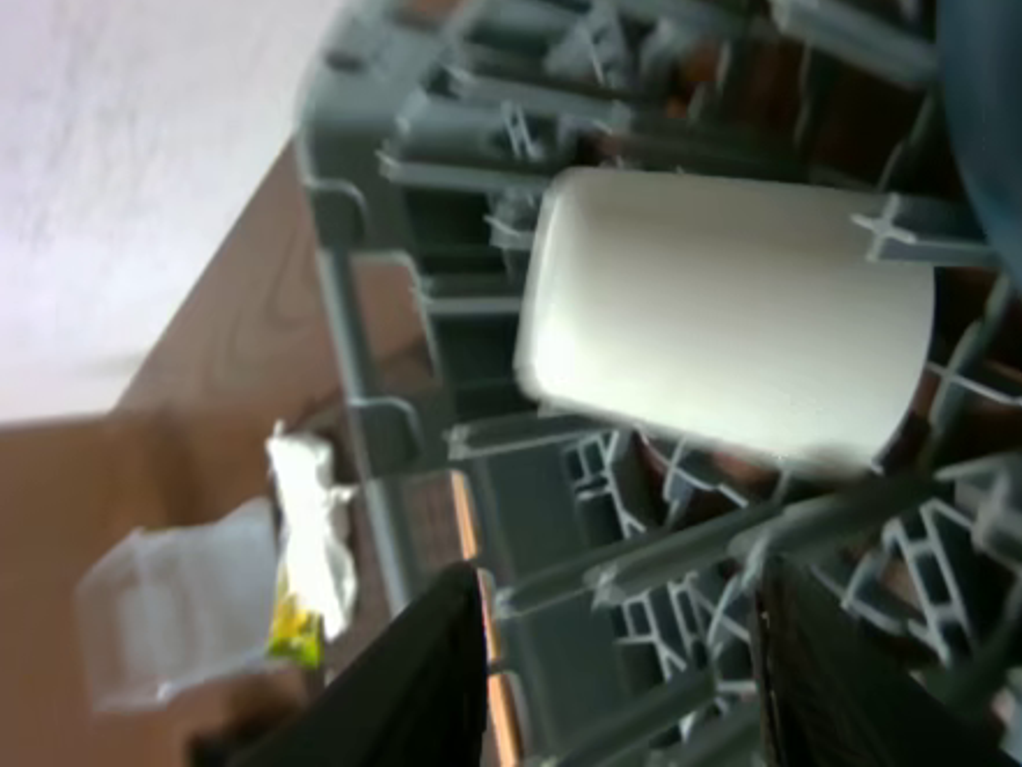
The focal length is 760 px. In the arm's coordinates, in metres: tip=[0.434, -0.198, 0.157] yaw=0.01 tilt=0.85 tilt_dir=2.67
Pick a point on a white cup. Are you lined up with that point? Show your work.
White cup: at (717, 330)
Going straight down, the gripper lands at: (1009, 448)
Offset right in the picture: about -0.033 m
Offset up in the picture: about 0.033 m
Picture right, in the arm's axes = (cos(yaw), sin(yaw)) = (cos(0.01), sin(0.01)) = (1.000, 0.010)
Picture up, in the arm's axes = (-sin(yaw), cos(yaw)) = (-0.010, 1.000)
Move = offset right * picture right + offset up * picture up = -0.033 * (1.000, 0.010) + 0.033 * (-0.010, 1.000) = (-0.033, 0.033) m
Target = tip + move = (0.434, -0.198) + (-0.033, 0.033) = (0.401, -0.165) m
Length of the move = sqrt((-0.033)^2 + 0.033^2) = 0.047 m
Lined up (within 0.02 m)? 0.047 >= 0.02, so no
